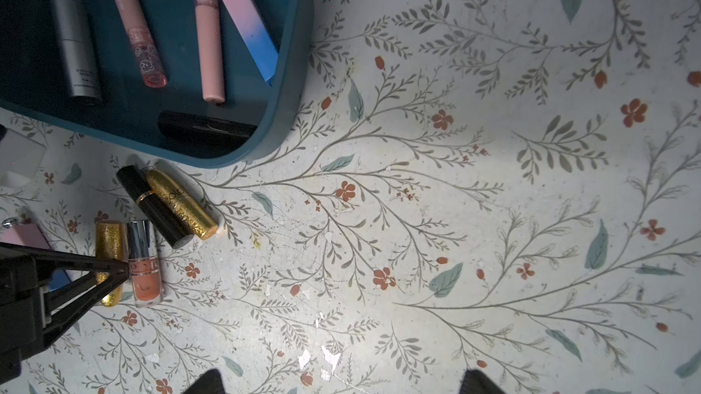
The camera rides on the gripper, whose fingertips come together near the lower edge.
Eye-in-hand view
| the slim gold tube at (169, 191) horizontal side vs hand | Left. |
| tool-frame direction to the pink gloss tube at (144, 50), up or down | Up. |
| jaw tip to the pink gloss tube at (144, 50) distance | 27.9 centimeters. |
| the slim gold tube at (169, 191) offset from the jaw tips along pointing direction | 16.1 centimeters. |
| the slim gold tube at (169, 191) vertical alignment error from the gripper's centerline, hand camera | Up: 1.0 centimeters. |
